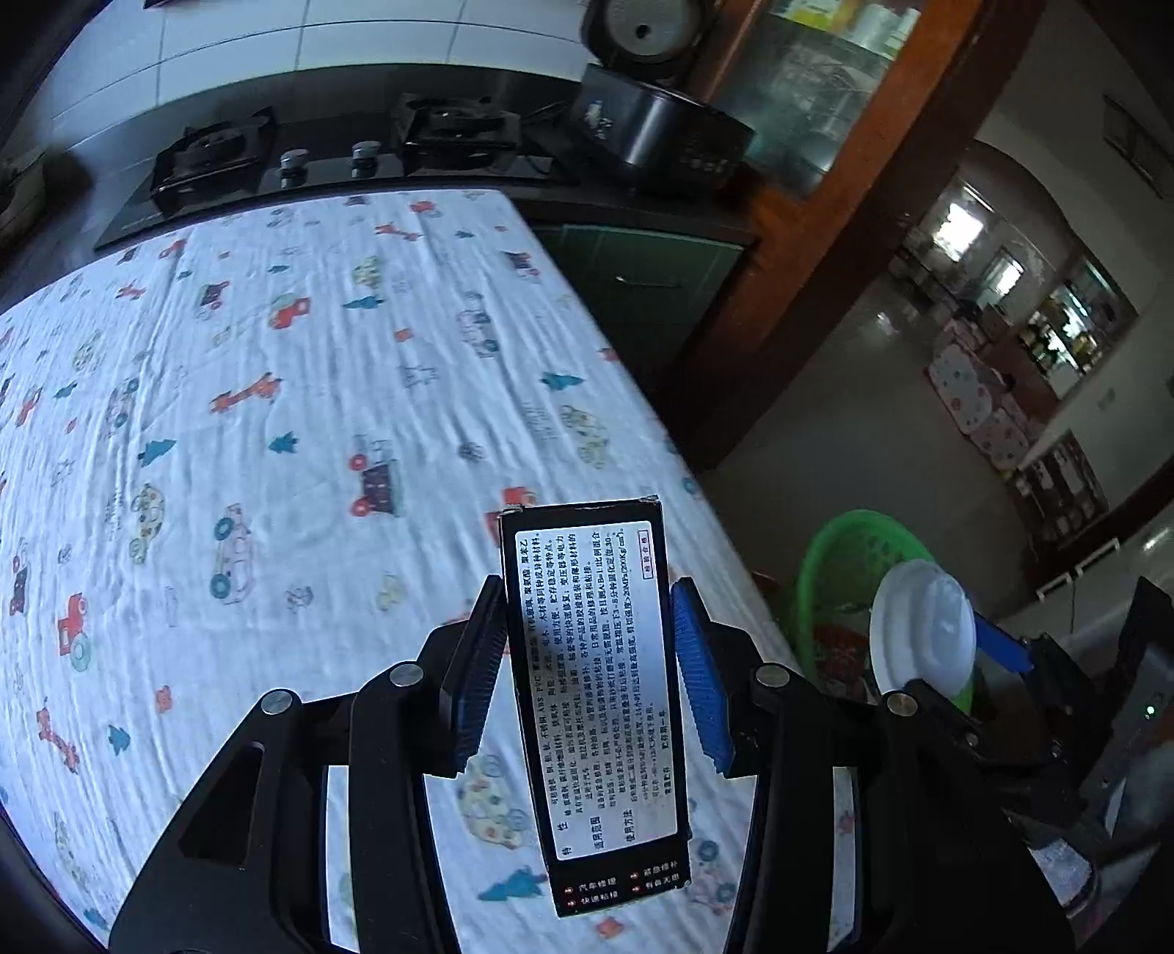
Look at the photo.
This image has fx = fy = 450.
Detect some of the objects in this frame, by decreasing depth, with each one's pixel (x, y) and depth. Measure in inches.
1. green cabinet: [646, 291]; 29.8 in
2. white plastic lid: [922, 625]; 6.4 in

